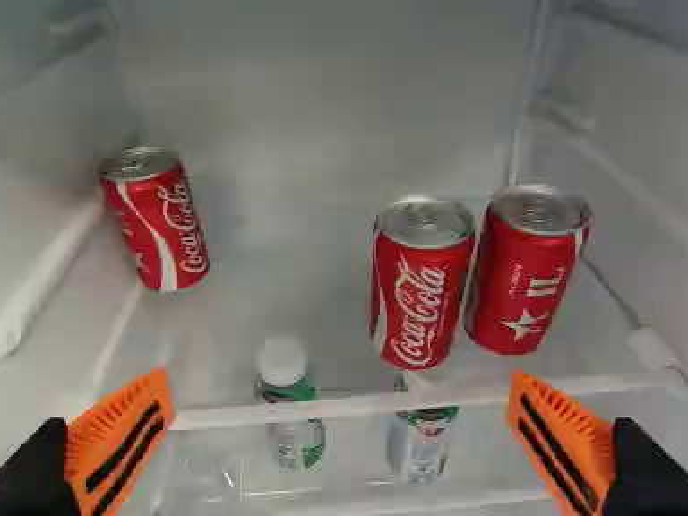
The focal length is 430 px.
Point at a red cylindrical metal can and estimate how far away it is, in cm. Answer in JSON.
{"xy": [423, 235], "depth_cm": 23.1}
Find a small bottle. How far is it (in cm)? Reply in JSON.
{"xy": [283, 369], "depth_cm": 34.0}
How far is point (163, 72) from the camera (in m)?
0.379
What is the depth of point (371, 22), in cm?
37.2
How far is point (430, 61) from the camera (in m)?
0.394
